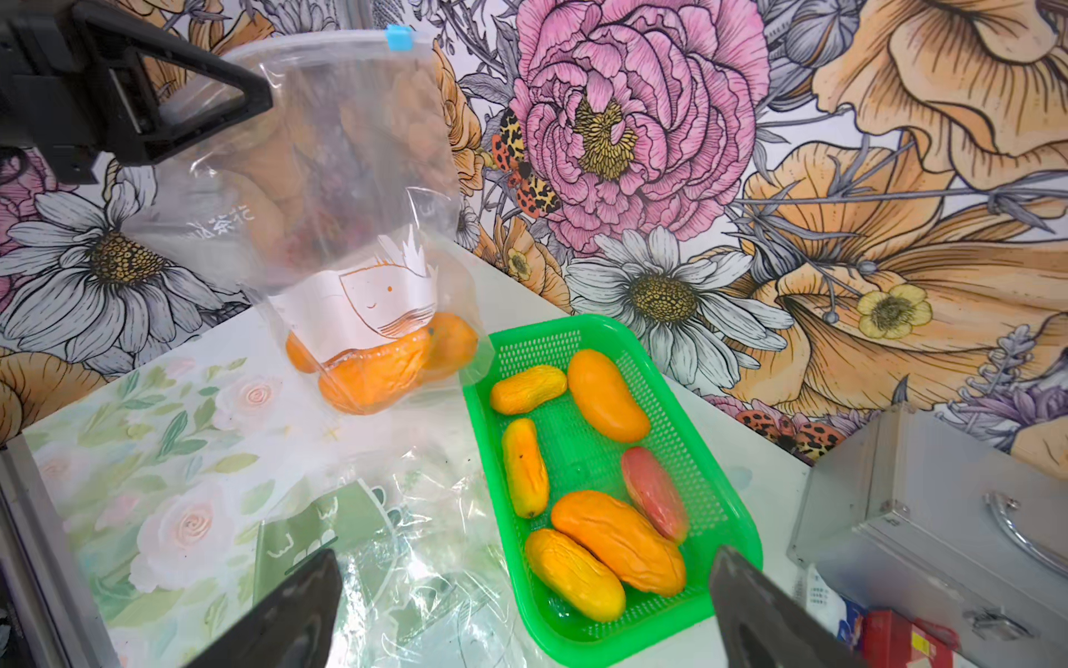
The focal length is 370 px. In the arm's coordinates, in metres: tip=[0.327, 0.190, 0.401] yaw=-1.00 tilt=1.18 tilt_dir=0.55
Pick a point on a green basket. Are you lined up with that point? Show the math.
Green basket: pixel (717, 497)
Where the gripper would land if lowered vertically: (501, 663)
Offset right in the picture ~ 0.239 m
Offset up in the picture ~ 0.140 m
Picture right, in the arm's axes = (cos(yaw), sin(yaw)) = (cos(-1.00), sin(-1.00)) = (0.540, -0.841)
Picture up, in the arm's axes = (-sin(yaw), cos(yaw)) = (0.841, 0.540)
Move = offset right * picture right + offset up * picture up = 0.239 * (0.540, -0.841) + 0.140 * (0.841, 0.540) = (0.247, -0.125) m
Target = tip + move = (0.327, 0.190) + (0.247, -0.125) = (0.574, 0.065) m
Distance to move = sqrt(0.247**2 + (-0.125)**2) = 0.277 m
Lined up (within 0.02 m)? 0.277 >= 0.02, so no
